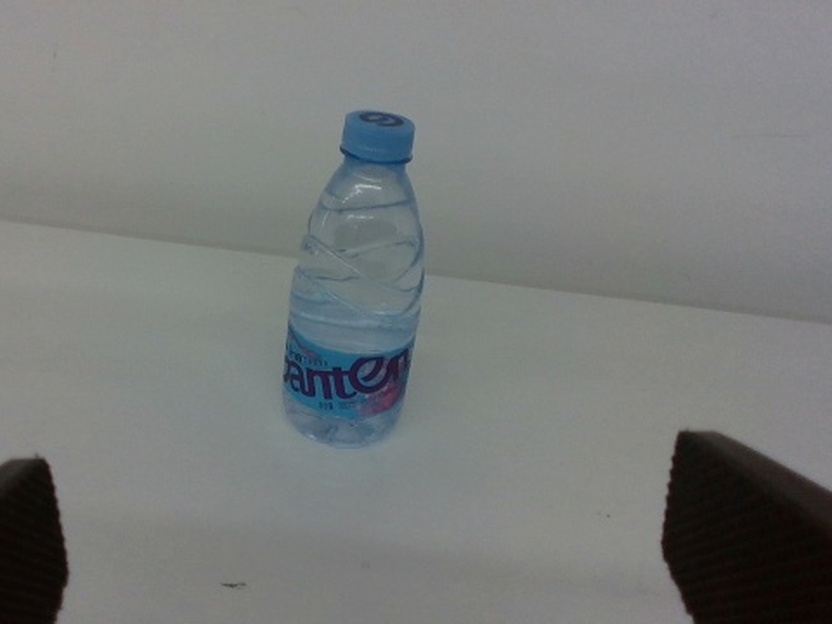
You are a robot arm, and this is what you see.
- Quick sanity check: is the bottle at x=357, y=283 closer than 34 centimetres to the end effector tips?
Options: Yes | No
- Yes
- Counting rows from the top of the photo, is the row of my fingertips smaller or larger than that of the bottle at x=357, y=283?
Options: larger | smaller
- larger
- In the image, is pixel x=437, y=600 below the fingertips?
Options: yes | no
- yes
